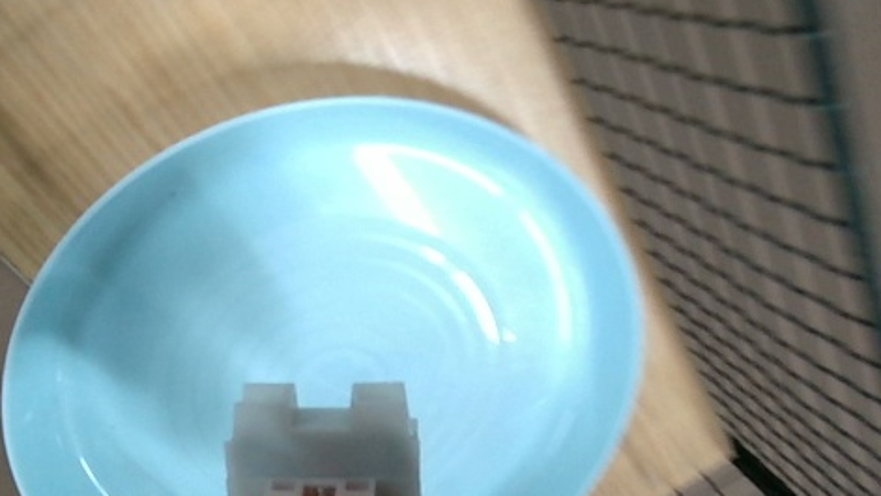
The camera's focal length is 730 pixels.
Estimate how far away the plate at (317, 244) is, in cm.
20.0
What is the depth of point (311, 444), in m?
0.144
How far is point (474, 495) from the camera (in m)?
0.248
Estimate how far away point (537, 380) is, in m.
0.233
